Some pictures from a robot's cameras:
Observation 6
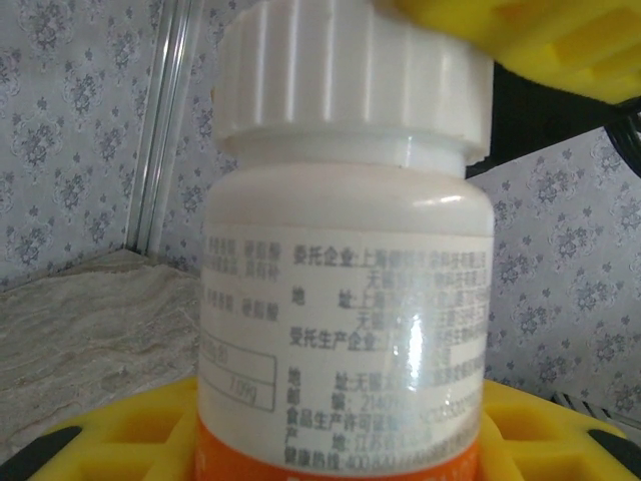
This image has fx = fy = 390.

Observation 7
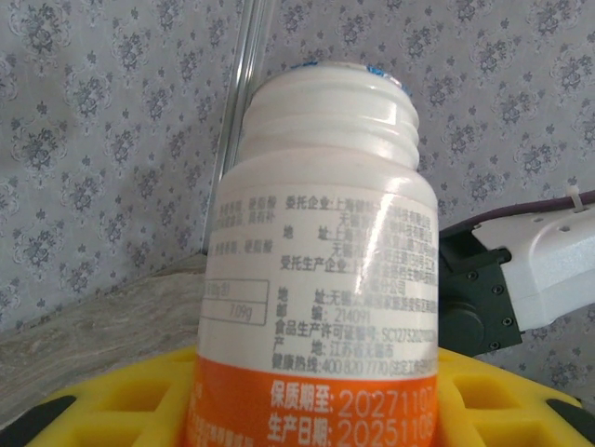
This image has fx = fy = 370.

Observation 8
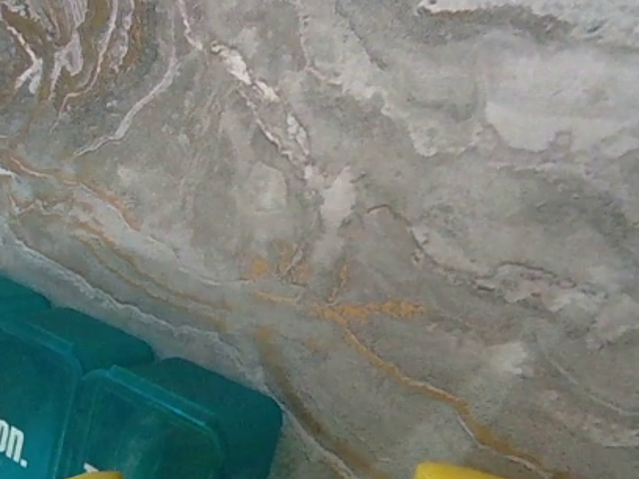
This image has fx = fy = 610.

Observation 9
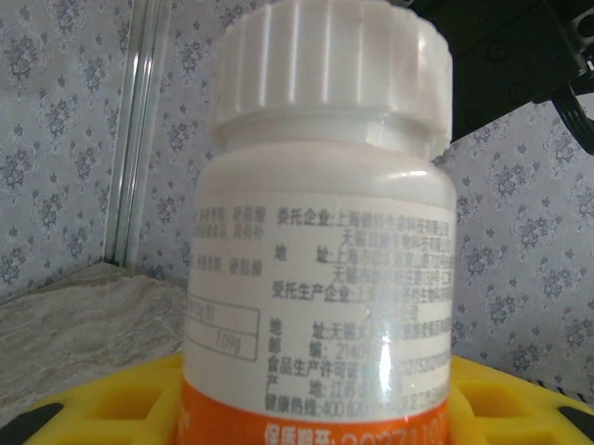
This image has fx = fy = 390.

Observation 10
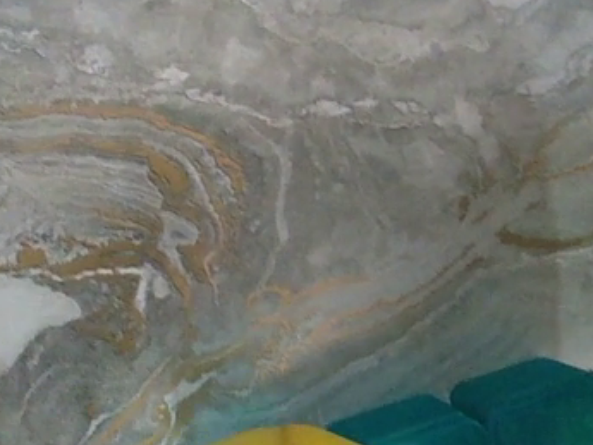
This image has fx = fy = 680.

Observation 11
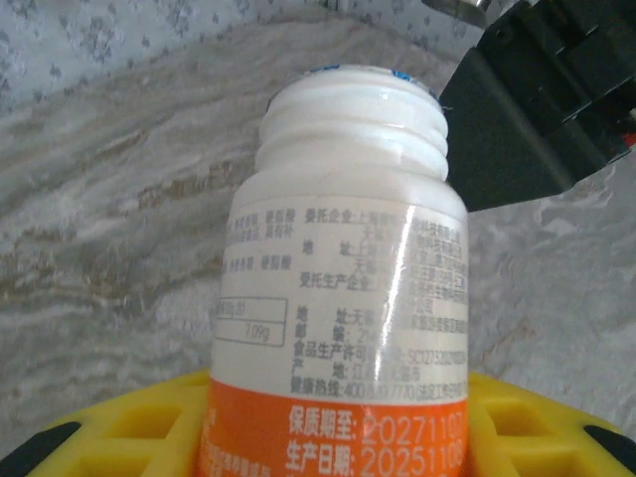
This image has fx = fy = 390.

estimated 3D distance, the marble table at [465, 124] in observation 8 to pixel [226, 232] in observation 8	45 mm.
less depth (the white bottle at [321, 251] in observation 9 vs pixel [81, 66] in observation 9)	The white bottle at [321, 251] in observation 9.
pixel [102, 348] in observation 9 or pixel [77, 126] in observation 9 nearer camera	Pixel [102, 348] in observation 9.
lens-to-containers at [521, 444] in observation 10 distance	131 mm.
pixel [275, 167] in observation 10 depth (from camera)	142 mm.
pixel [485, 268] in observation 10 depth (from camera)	153 mm.
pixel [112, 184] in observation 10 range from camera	135 mm.
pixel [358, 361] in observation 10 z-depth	147 mm.
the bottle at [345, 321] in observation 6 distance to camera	51 mm.
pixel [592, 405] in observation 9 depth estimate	565 mm.
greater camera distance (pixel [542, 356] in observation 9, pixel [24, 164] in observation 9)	Pixel [542, 356] in observation 9.
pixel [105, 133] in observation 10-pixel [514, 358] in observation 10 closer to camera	Pixel [105, 133] in observation 10.
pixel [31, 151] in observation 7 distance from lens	418 mm.
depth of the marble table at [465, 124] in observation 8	96 mm.
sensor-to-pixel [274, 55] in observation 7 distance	693 mm.
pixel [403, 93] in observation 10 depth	148 mm.
